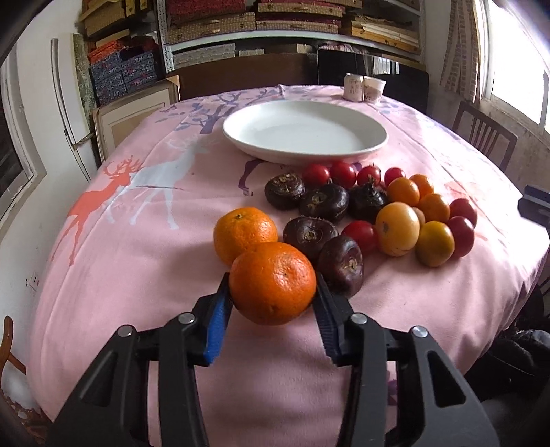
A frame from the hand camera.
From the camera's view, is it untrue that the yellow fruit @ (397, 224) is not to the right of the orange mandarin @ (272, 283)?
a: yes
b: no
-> a
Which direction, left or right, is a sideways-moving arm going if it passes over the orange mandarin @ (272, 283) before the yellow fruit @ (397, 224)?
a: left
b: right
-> b
